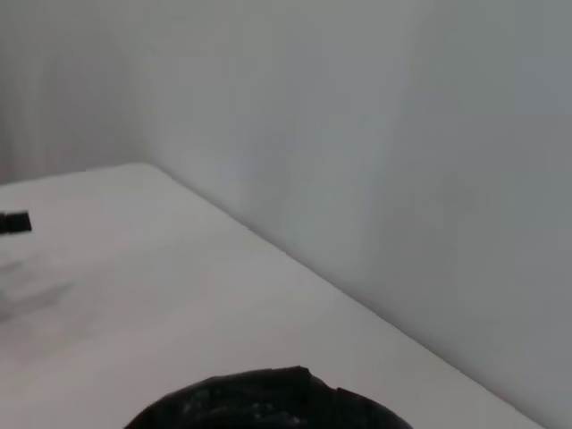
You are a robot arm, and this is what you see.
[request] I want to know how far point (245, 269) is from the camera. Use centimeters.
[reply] Maybe 55.7 centimeters.
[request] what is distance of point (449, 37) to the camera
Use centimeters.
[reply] Roughly 39.5 centimeters.
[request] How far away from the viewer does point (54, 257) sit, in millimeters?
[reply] Looks like 543 millimeters.
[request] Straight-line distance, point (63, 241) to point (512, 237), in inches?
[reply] 17.2 inches
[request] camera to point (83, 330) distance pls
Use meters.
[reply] Estimated at 0.451 meters.
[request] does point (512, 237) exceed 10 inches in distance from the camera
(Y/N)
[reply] Y
